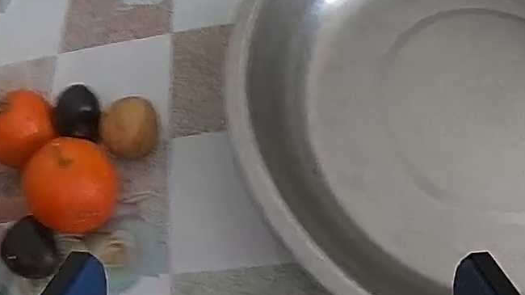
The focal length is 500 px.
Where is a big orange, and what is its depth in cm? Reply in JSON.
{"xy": [69, 176], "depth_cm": 17.6}
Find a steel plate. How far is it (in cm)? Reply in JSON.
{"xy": [451, 74], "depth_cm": 21.8}
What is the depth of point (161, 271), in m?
0.19
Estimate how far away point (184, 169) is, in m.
0.21
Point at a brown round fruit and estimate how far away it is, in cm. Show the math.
Pixel: (128, 125)
Edges: (129, 97), (129, 158)
Size in pixels = 158 - 97 = 61 px
Actual size ≈ 2.6 cm
Depth = focal length × actual size / size in pixels = 500 × 2.6 / 61 = 21.3 cm
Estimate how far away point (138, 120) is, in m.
0.20
